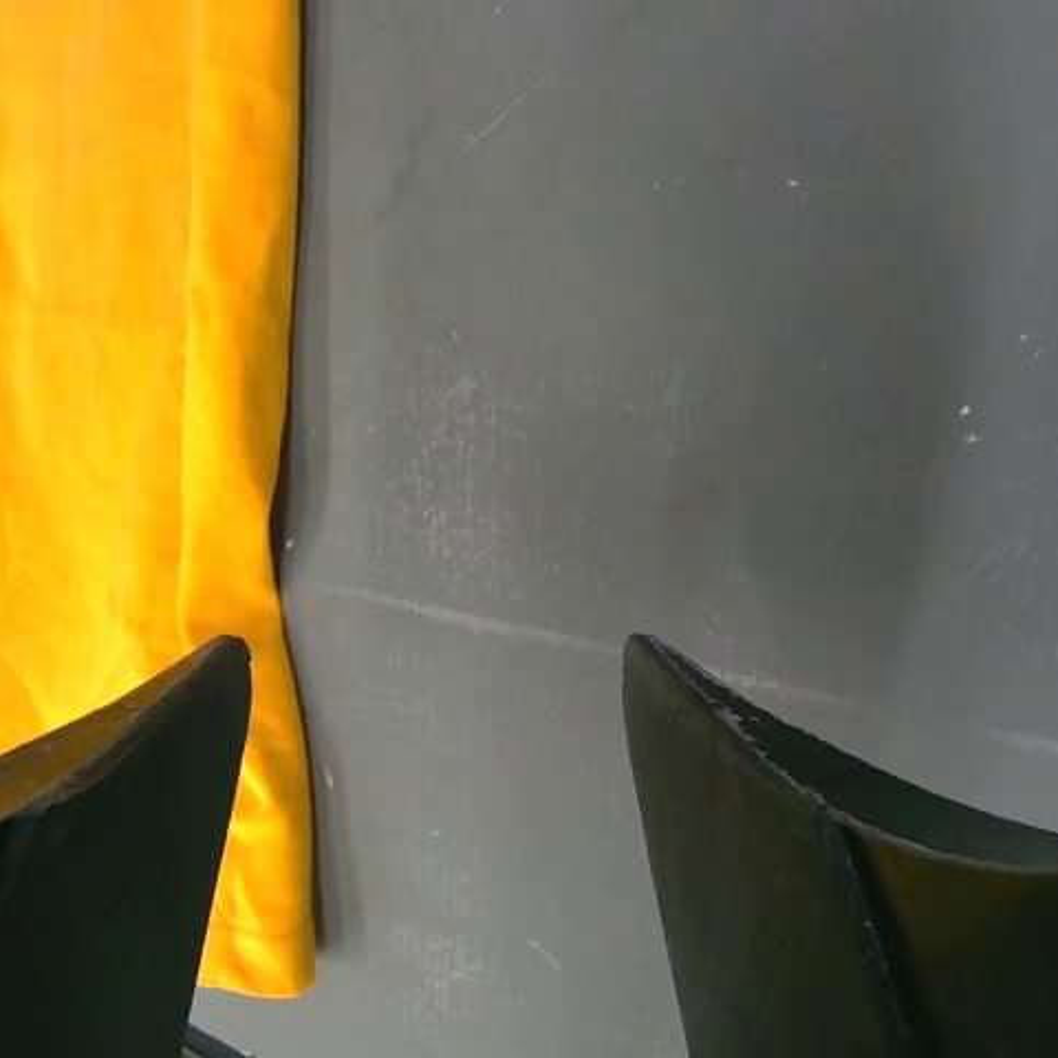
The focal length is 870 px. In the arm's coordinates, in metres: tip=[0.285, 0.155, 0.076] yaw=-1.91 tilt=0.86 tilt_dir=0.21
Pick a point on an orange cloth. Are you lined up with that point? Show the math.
Orange cloth: at (111, 144)
Going straight down, the gripper lands at: (580, 583)
Gap right in the picture ≈ -0.140 m
Gap up in the picture ≈ 0.113 m
Picture right, in the arm's axes = (cos(yaw), sin(yaw)) = (cos(-1.91), sin(-1.91)) = (-0.333, -0.943)
Picture up, in the arm's axes = (-sin(yaw), cos(yaw)) = (0.943, -0.333)
Move = gap right × picture right + gap up × picture up = -0.140 × (-0.333, -0.943) + 0.113 × (0.943, -0.333) = (0.153, 0.094) m
Target = tip + move = (0.285, 0.155) + (0.153, 0.094) = (0.438, 0.249) m
Distance to move = √(0.153² + 0.094²) = 0.180 m
Lined up (within 0.02 m)? 0.180 ≥ 0.02, so no
